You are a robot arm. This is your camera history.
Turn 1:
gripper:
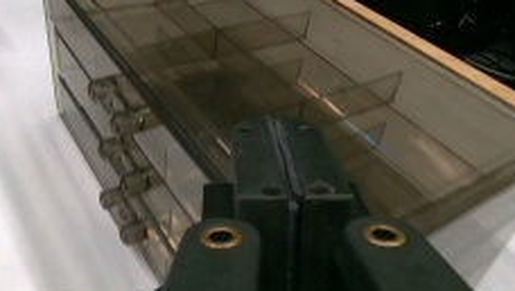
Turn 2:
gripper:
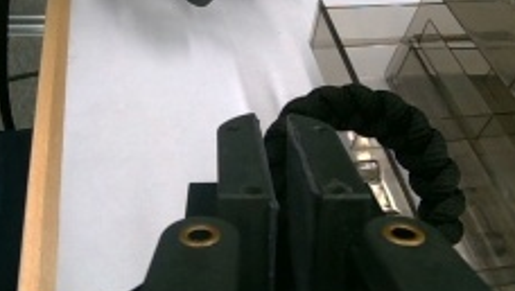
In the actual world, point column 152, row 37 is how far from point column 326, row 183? 254mm.
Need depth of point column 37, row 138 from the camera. 265mm.
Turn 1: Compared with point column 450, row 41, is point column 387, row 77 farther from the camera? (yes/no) No.
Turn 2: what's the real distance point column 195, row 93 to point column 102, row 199 86mm.
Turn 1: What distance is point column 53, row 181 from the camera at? 275mm.
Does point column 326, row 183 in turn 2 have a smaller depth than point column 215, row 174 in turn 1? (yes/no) Yes.
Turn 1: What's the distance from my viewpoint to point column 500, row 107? 213mm.
